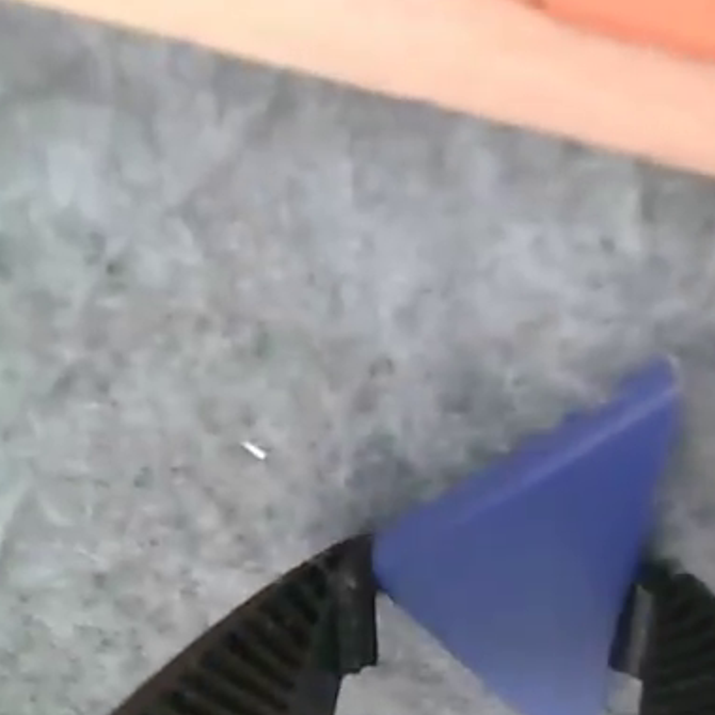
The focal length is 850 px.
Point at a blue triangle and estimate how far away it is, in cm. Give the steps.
Position in the image: (539, 542)
Endpoints: (415, 509), (636, 565)
Span in the image = sqrt((636 - 415)**2 + (565 - 509)**2) = 228 px
True span ~ 3.0 cm
Distance from the camera = focal length * true span / span in the image = 850 * 3.0 / 228 = 11.2 cm
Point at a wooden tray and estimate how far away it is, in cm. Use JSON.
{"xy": [399, 66], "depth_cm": 7.7}
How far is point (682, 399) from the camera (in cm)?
10.4
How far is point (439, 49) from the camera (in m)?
0.076
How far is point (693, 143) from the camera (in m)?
0.080
